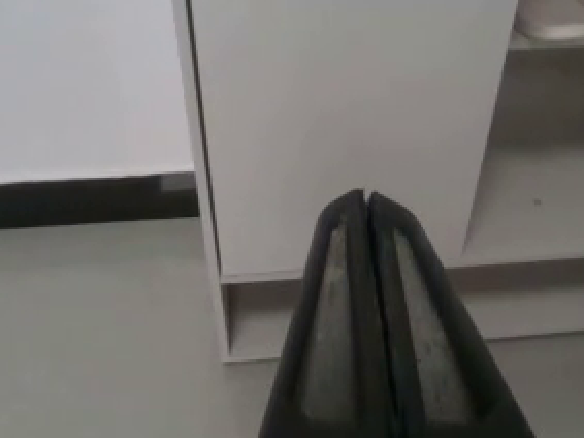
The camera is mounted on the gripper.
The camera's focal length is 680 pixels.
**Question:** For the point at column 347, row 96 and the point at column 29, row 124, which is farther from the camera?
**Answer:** The point at column 29, row 124.

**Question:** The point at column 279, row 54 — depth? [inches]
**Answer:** 21.6 inches.

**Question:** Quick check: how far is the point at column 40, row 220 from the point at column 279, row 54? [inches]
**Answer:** 23.3 inches.

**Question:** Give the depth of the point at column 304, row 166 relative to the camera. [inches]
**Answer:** 24.7 inches.

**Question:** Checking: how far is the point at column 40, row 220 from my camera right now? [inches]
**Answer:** 39.4 inches.

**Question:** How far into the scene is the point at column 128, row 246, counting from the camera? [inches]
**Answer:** 38.1 inches.

